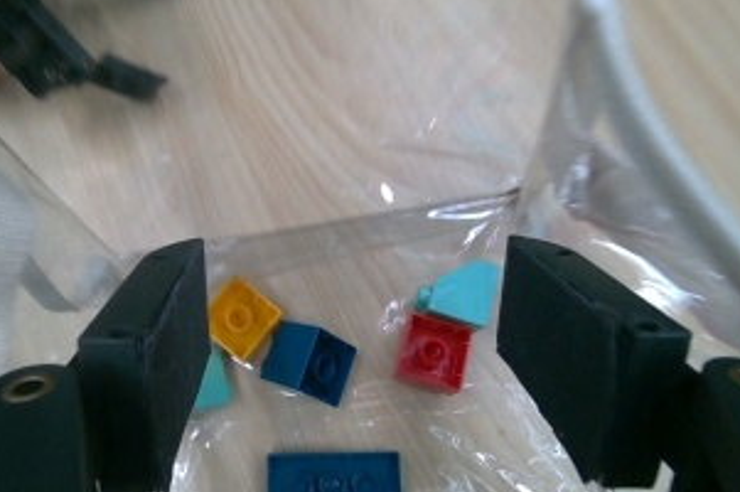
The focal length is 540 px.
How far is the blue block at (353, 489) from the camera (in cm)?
26.2
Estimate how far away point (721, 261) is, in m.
0.10
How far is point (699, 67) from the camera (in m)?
0.33
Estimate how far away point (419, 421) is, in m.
0.27
